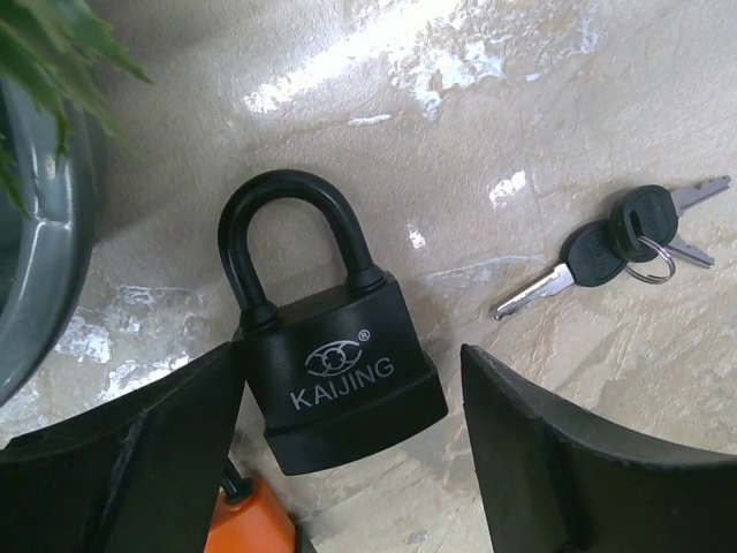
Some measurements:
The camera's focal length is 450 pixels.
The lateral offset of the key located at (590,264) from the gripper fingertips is 3.3 inches to the right.
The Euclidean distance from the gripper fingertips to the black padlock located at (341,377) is 0.7 inches.
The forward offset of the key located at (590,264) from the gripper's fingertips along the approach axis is 1.1 inches.
